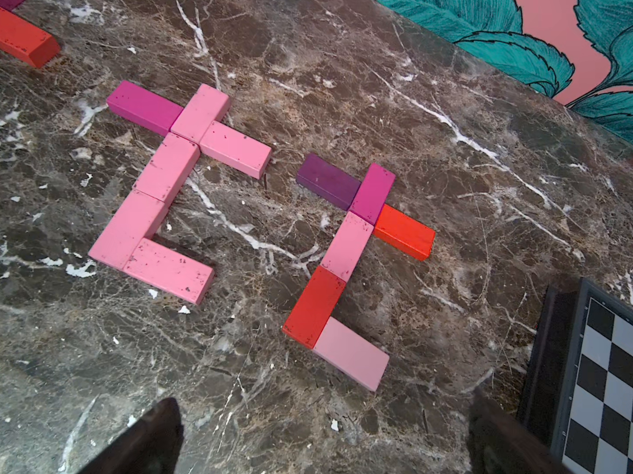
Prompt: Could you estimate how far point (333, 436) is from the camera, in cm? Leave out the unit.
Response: 23.5

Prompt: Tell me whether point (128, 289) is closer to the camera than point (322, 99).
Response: yes

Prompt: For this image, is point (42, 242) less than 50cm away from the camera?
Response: yes

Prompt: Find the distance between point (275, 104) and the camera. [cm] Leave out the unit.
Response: 33.0

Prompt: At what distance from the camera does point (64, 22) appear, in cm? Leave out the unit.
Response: 31.2

